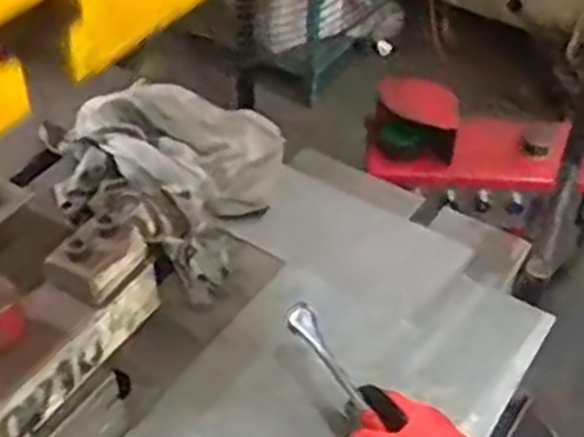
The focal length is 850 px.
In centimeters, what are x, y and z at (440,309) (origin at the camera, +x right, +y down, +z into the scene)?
(14.1, 8.6, 79.3)

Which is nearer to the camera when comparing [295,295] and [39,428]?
[39,428]

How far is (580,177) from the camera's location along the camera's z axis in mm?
1282

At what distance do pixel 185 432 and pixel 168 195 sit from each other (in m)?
0.271

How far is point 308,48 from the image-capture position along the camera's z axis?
2.738m

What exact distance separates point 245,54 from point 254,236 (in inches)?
64.63

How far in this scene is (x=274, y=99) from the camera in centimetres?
279.5

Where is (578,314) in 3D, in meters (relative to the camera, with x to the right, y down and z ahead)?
(0.582, 0.194, 1.665)

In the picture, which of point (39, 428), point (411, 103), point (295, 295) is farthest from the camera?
point (411, 103)

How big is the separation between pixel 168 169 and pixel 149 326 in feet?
0.576

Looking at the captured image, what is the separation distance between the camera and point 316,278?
87.7cm

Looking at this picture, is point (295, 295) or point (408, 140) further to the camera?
point (408, 140)

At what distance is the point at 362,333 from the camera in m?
0.834

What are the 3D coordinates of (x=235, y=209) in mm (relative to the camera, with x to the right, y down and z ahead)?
(-56, -8, 900)

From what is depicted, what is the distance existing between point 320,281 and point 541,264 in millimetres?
229

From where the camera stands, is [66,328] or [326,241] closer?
[66,328]

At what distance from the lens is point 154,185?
90.8 centimetres

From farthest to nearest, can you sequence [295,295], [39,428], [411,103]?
[411,103] → [295,295] → [39,428]

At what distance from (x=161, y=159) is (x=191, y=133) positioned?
8.8 centimetres

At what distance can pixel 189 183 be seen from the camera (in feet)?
2.860

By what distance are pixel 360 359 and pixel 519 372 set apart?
0.155 meters

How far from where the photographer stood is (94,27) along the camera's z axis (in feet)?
1.104

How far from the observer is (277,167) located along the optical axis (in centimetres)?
95.2
